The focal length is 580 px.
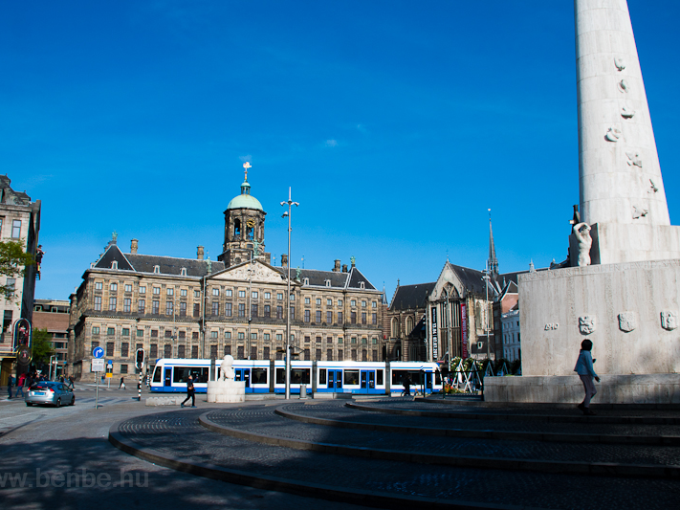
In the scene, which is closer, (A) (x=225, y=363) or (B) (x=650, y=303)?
(B) (x=650, y=303)

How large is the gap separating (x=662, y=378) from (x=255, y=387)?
109ft

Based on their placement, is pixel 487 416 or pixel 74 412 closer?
pixel 487 416

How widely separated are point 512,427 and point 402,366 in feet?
113

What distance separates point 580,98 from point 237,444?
10776mm

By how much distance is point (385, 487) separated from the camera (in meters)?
6.48

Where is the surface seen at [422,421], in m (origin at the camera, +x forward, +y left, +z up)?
(11.69, -1.64, -3.32)

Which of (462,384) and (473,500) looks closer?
(473,500)

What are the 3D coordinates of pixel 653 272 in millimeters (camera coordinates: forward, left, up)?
(11370, -6062, -334)

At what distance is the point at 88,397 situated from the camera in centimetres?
3832

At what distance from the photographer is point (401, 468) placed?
7.59 m

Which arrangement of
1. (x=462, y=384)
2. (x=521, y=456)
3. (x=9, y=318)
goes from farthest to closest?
1. (x=9, y=318)
2. (x=462, y=384)
3. (x=521, y=456)

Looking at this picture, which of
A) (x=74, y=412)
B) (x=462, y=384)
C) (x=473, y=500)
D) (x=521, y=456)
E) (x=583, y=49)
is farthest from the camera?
(x=462, y=384)

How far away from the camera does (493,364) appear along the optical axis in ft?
122

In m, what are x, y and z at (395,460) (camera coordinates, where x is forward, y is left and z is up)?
(8.11, -0.77, -2.85)

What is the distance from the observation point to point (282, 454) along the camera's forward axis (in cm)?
910

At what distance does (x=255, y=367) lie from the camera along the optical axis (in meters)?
41.0

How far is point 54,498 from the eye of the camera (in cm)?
668

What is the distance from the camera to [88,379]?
76.6m

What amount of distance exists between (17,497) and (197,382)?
36.4 meters

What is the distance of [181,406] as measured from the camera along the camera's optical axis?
25302 mm

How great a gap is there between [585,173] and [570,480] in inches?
340

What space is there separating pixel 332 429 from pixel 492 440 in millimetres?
3871
